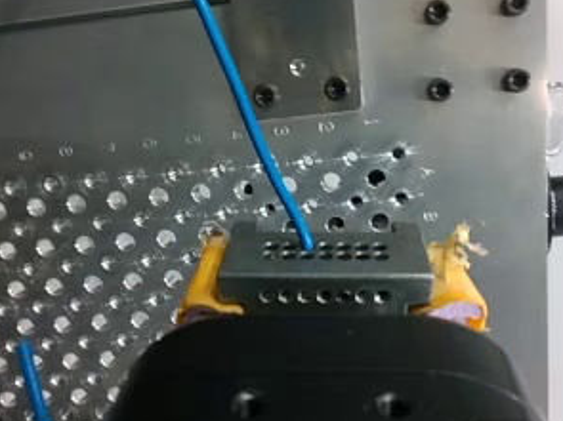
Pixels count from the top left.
**Question:** Not the pixel distance, the real one: how far is the connector at column 321, row 269 from pixel column 170, row 385?
**Answer:** 4.6 centimetres

**Question:** In this image, which is closer: pixel column 319, row 218 or pixel column 216, row 290?
**Answer:** pixel column 216, row 290

**Question:** Taking pixel column 430, row 366 as the reference, how far behind it is pixel column 464, row 117 in depth?
**Answer:** 16.3 centimetres

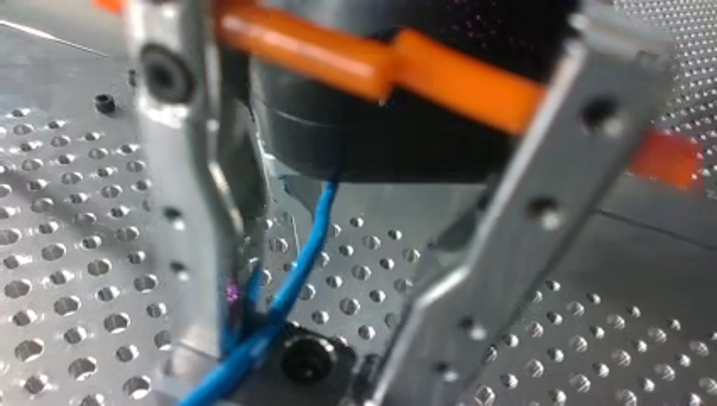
**Question:** Not the pixel distance, the real one: how far is pixel column 518, row 334 from pixel column 92, row 36?
**Answer:** 30.9 centimetres

**Question:** In this image, which is closer: pixel column 629, row 317 or pixel column 92, row 36?
**Answer:** pixel column 629, row 317

**Question:** Taking pixel column 26, row 366 as the reference, how far behind it is pixel column 607, row 286 in depth?
**Answer:** 8.1 centimetres

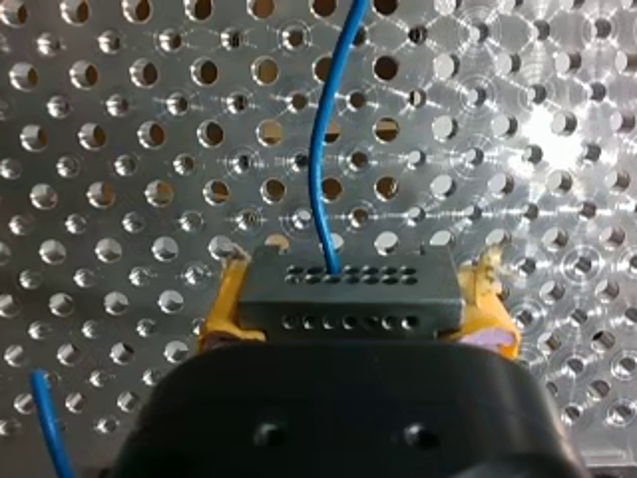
**Question:** Not the pixel distance, the real one: how far is the connector at column 347, row 293 from pixel column 198, row 106?
**Answer:** 11.7 centimetres

**Question:** In this image, which is closer: pixel column 309, row 118 or the connector at column 347, row 293?
**Answer:** the connector at column 347, row 293

**Question:** Taking pixel column 319, row 447 as the reference, how far behind it is pixel column 610, row 339 in depth?
**Answer:** 15.0 centimetres

